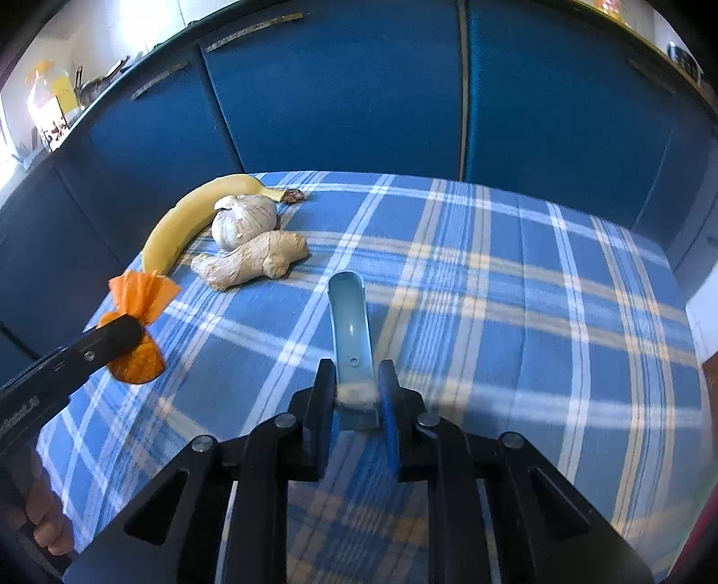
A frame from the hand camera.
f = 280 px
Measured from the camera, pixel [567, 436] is 90 mm away.
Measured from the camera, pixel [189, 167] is 414 mm away.
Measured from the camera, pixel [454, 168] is 393 mm away.
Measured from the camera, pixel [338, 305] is 132 mm away.
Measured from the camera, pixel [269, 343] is 149 mm away.
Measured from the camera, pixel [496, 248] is 164 mm away.
